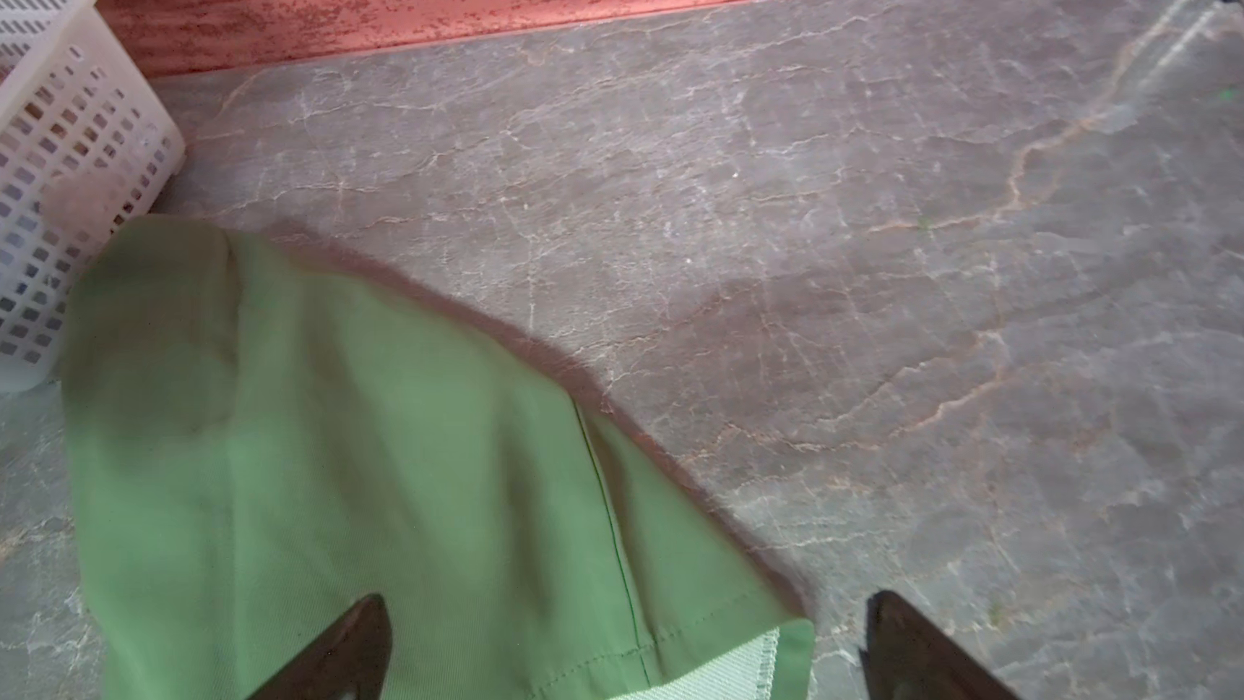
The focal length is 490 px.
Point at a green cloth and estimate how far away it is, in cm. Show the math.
Location: (317, 448)
Edge pixels: (74, 505), (693, 505)
Apparent span = 693 - 74 = 619 px
Physical span ≈ 25.7 cm
Depth = focal length × physical span / apparent span = 490 × 25.7 / 619 = 20.3 cm
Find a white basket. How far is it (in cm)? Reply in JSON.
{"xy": [61, 163], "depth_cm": 28.6}
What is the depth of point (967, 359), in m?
0.240
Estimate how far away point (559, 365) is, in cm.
26.9
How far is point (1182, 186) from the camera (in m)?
0.255
